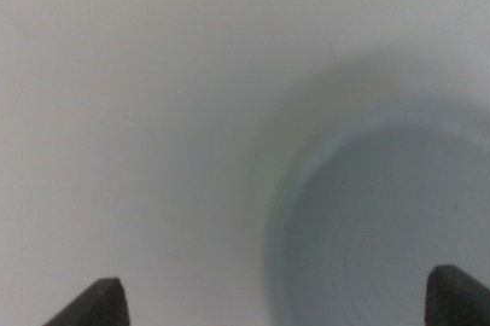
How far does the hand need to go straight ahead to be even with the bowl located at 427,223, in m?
Roughly 0.189 m ahead of the tips.
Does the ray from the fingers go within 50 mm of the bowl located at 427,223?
No
